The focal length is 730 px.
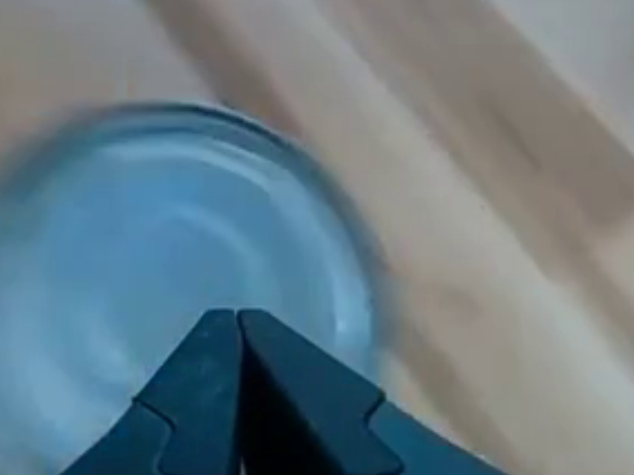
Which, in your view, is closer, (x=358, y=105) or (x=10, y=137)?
(x=10, y=137)

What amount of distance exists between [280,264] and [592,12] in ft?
0.410

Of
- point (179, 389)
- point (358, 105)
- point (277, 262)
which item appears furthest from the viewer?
point (358, 105)

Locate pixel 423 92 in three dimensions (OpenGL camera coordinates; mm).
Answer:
(27, 39, -204)

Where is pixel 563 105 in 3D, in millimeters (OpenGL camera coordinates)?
(65, 36, -212)

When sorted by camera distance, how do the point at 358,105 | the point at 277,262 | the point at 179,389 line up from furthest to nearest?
the point at 358,105 > the point at 277,262 > the point at 179,389

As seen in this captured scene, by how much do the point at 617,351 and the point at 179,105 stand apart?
0.121m

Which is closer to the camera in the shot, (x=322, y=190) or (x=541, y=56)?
(x=322, y=190)

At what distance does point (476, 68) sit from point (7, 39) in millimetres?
129

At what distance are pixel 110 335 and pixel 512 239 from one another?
10.2 cm

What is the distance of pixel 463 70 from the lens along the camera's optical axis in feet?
0.688

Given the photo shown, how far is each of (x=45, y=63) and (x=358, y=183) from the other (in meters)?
0.088

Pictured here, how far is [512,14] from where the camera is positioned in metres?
0.221

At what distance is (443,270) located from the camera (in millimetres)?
186

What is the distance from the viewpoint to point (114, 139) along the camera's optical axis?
0.174 m

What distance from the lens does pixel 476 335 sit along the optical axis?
0.181 metres

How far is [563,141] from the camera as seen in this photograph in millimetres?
207

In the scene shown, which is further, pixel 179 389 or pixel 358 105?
pixel 358 105

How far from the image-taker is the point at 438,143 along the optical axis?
0.199 meters

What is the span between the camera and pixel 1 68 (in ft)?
0.590

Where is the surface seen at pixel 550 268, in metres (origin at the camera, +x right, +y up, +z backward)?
(0.055, -0.007, -0.192)

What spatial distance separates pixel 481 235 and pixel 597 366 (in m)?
0.039

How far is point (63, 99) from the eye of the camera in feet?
0.592
